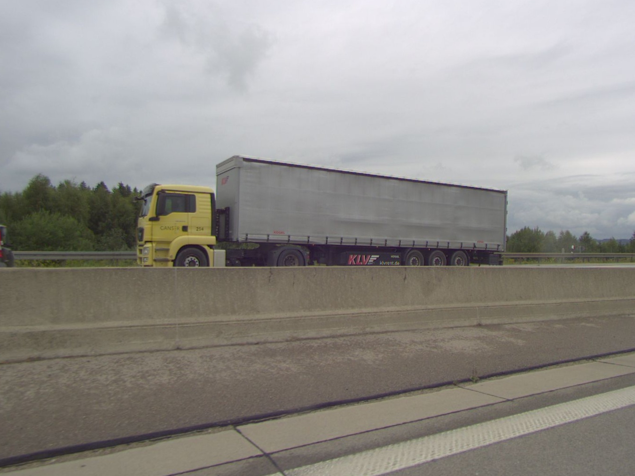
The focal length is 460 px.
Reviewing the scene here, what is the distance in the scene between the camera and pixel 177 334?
5.59 m

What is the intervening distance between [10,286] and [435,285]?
5874mm

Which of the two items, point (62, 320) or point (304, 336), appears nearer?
point (62, 320)

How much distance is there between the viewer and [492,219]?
2204cm

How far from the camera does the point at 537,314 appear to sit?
8.56 m

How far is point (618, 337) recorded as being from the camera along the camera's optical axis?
725cm

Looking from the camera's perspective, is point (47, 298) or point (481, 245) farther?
point (481, 245)

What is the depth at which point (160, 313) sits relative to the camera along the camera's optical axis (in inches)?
220

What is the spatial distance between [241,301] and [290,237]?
10902 mm

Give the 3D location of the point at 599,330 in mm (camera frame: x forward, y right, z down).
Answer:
(7633, 4691, 1479)

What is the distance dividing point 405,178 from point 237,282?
14.6 m

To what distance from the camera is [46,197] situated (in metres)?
47.0

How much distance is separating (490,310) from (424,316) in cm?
148

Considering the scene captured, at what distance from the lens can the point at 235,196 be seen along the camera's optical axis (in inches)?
635

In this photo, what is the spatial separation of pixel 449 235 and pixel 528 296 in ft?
39.9

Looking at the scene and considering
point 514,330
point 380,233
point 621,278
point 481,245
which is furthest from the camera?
point 481,245

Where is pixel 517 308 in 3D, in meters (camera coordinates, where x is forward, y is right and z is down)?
(8.37, 3.64, 1.24)

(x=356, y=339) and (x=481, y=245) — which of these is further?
(x=481, y=245)

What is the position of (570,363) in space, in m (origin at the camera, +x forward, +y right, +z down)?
(5.82, 3.21, 1.53)

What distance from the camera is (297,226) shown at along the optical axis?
1702 cm

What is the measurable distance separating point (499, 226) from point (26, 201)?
44880mm

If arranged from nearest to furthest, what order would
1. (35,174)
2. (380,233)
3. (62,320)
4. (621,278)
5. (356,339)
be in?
(62,320), (356,339), (621,278), (380,233), (35,174)

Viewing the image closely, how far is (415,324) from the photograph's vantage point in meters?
7.24
